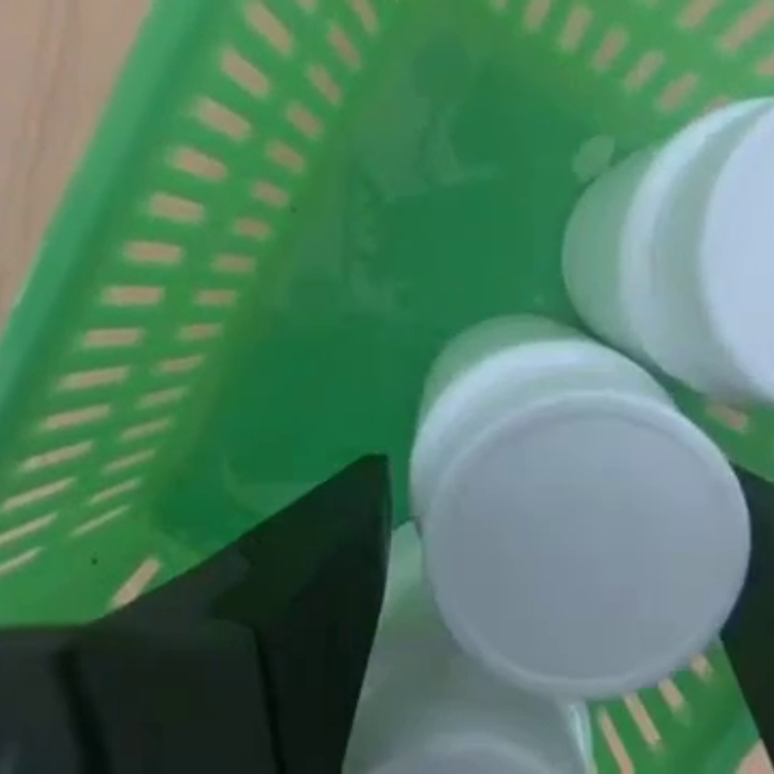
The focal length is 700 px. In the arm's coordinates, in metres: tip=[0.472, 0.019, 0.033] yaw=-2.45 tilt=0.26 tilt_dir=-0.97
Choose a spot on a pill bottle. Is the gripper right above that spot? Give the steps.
Pill bottle: pixel (583, 506)
Where the gripper would land: (530, 503)
Error right in the image: about 0.001 m
Error up in the image: about 0.009 m
Image right, in the arm's axes = (cos(yaw), sin(yaw)) = (cos(-2.45), sin(-2.45)) = (-0.770, -0.638)
Image up, in the arm's axes = (-sin(yaw), cos(yaw)) = (0.638, -0.770)
Move = error right * image right + error up * image up = 0.001 * (-0.770, -0.638) + 0.009 * (0.638, -0.770) = (0.005, -0.008) m
Target = tip + move = (0.472, 0.019) + (0.005, -0.008) = (0.477, 0.011) m
Distance to move = sqrt(0.005^2 + (-0.008)^2) = 0.009 m
Lined up (within 0.02 m)? 0.009 < 0.02, so yes
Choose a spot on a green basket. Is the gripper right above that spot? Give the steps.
Green basket: pixel (207, 280)
Where the gripper would land: (530, 503)
Error right in the image: about -0.057 m
Error up in the image: about 0.036 m
Image right, in the arm's axes = (cos(yaw), sin(yaw)) = (cos(-2.45), sin(-2.45)) = (-0.770, -0.638)
Image up, in the arm's axes = (-sin(yaw), cos(yaw)) = (0.638, -0.770)
Move = error right * image right + error up * image up = -0.057 * (-0.770, -0.638) + 0.036 * (0.638, -0.770) = (0.067, 0.009) m
Target = tip + move = (0.472, 0.019) + (0.067, 0.009) = (0.539, 0.028) m
Distance to move = sqrt(0.067^2 + 0.009^2) = 0.068 m
Lined up (within 0.02 m)? 0.068 >= 0.02, so no
